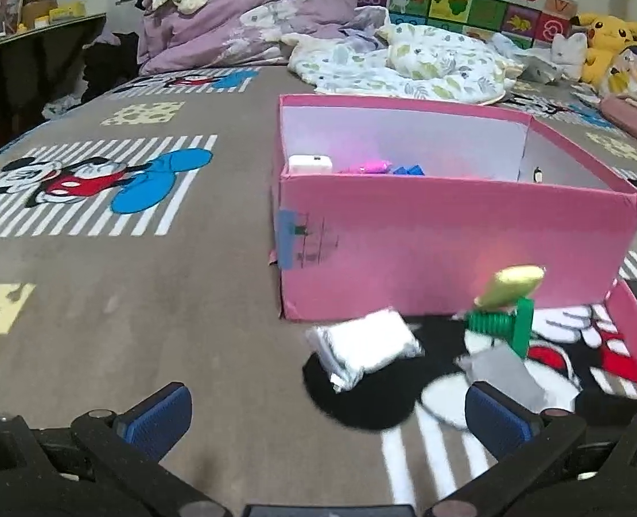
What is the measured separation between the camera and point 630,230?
275 millimetres

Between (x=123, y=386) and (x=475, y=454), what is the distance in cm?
21.1

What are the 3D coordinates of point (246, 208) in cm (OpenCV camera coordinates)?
(-7.2, -5.0, 42.3)

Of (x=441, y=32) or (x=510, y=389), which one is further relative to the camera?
(x=441, y=32)

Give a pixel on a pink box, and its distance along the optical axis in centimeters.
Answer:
(453, 240), 26.5 centimeters

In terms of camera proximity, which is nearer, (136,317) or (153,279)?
(136,317)

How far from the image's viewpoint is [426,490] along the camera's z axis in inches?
7.57

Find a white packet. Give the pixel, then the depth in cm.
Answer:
(361, 347), 26.1 cm

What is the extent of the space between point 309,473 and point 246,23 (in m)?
1.21

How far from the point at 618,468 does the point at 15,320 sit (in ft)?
1.18

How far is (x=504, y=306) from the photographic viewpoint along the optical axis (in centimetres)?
27.7

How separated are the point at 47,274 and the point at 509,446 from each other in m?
0.36

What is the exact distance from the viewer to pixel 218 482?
19.0 centimetres

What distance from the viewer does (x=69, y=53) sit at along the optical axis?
1537mm

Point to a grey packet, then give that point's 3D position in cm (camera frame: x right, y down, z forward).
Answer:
(505, 373), at (11.8, 7.2, 24.6)

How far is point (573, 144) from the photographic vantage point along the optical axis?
35.1 cm

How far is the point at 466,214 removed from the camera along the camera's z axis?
0.834ft

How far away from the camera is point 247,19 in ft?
3.58

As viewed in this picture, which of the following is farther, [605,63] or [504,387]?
[605,63]

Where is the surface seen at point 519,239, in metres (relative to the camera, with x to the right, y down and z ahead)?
(0.136, -0.014, 0.269)
